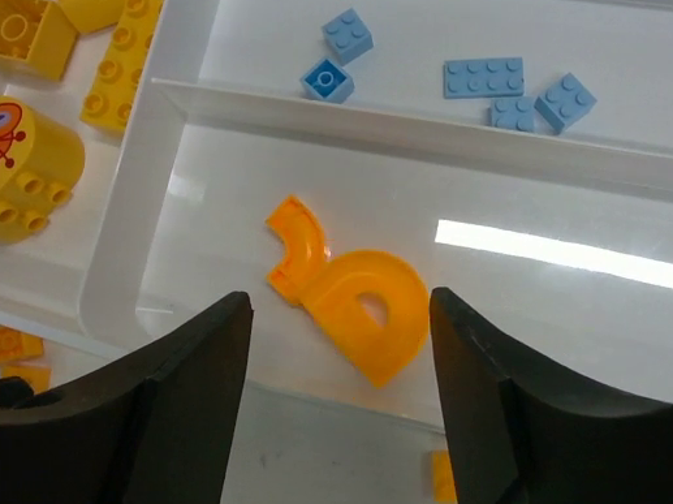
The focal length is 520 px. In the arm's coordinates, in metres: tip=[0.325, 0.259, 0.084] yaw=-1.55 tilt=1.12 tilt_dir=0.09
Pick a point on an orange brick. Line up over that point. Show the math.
Orange brick: at (440, 477)
Spot straight below the gripper: (365, 316)
Offset right in the picture ≈ 0.026 m
Offset up in the picture ≈ -0.059 m
Picture right, in the arm's axes = (cos(yaw), sin(yaw)) = (cos(-1.55), sin(-1.55)) = (0.021, -1.000)
Picture up, in the arm's axes = (-sin(yaw), cos(yaw)) = (1.000, 0.021)
Move = offset right · picture right + offset up · picture up = 0.026 · (0.021, -1.000) + (-0.059) · (1.000, 0.021) = (-0.058, -0.027) m
New position = tip + move = (0.325, 0.259) + (-0.058, -0.027) = (0.267, 0.232) m
Length of the move = √((-0.058)² + (-0.027)²) = 0.064 m
Lined up before moving (within 0.02 m)? 0.064 ≥ 0.02, so no
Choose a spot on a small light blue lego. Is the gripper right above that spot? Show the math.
Small light blue lego: at (469, 77)
Spot straight below the gripper: (365, 316)
Offset right in the picture ≈ 0.045 m
Offset up in the picture ≈ 0.097 m
Picture right, in the arm's axes = (cos(yaw), sin(yaw)) = (cos(-1.55), sin(-1.55)) = (0.021, -1.000)
Picture up, in the arm's axes = (-sin(yaw), cos(yaw)) = (1.000, 0.021)
Move = offset right · picture right + offset up · picture up = 0.045 · (0.021, -1.000) + 0.097 · (1.000, 0.021) = (0.098, -0.043) m
New position = tip + move = (0.325, 0.259) + (0.098, -0.043) = (0.423, 0.216) m
Length of the move = √(0.098² + (-0.043)²) = 0.107 m
Lined up (within 0.02 m)? 0.107 ≥ 0.02, so no
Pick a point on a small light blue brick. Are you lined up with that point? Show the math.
Small light blue brick: at (348, 35)
Spot straight below the gripper: (365, 316)
Offset right in the picture ≈ -0.005 m
Offset up in the picture ≈ 0.116 m
Picture right, in the arm's axes = (cos(yaw), sin(yaw)) = (cos(-1.55), sin(-1.55)) = (0.021, -1.000)
Picture up, in the arm's axes = (-sin(yaw), cos(yaw)) = (1.000, 0.021)
Move = offset right · picture right + offset up · picture up = -0.005 · (0.021, -1.000) + 0.116 · (1.000, 0.021) = (0.116, 0.007) m
New position = tip + move = (0.325, 0.259) + (0.116, 0.007) = (0.441, 0.266) m
Length of the move = √(0.116² + 0.007²) = 0.116 m
Lined up (within 0.02 m)? 0.116 ≥ 0.02, so no
